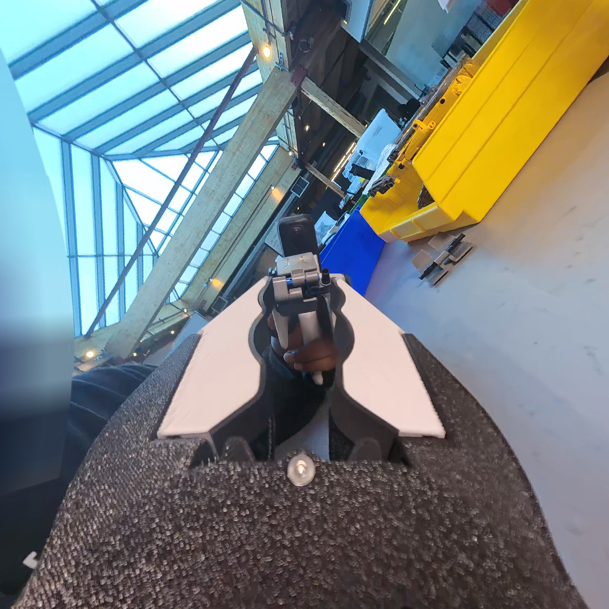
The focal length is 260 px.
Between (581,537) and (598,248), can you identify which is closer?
(581,537)

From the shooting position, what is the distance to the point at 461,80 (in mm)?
293

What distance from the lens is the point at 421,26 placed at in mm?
4139

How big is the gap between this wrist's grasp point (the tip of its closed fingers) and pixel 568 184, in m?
0.227

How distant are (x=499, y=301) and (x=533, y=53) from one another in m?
0.267

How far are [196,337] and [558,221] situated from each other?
253 mm

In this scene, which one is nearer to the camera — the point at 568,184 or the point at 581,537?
the point at 581,537

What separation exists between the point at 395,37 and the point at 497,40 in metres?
6.240

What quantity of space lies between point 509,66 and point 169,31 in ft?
19.717

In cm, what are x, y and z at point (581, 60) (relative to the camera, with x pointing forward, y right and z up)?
(26.0, 28.2, 24.9)

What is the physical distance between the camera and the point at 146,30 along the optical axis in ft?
12.568

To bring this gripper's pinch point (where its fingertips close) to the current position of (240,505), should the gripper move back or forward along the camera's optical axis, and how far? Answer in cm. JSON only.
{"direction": "back", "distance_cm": 10.6}

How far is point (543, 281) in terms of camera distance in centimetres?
16.5

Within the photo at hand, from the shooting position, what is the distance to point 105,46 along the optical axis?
3.654 metres

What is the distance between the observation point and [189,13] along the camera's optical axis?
3992 mm

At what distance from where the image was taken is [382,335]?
3.65 inches

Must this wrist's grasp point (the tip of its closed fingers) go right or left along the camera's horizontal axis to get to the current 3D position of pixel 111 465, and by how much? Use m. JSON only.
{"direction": "left", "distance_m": 0.042}

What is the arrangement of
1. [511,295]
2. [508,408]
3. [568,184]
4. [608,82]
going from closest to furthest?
1. [508,408]
2. [511,295]
3. [568,184]
4. [608,82]

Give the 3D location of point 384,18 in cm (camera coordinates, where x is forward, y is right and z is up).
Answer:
(460.7, 145.0, 515.0)

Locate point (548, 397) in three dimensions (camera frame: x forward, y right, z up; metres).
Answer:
(0.122, 0.117, -0.045)

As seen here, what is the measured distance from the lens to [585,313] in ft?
0.432

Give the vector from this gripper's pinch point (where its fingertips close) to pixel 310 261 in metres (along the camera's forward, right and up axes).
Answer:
(0.004, 0.003, 0.012)

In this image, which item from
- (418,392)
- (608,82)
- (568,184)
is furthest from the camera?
(608,82)

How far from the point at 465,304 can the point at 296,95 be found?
602.2 cm

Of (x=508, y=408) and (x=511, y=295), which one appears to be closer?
(x=508, y=408)

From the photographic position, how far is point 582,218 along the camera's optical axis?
0.169 meters

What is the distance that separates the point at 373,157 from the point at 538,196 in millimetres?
4318
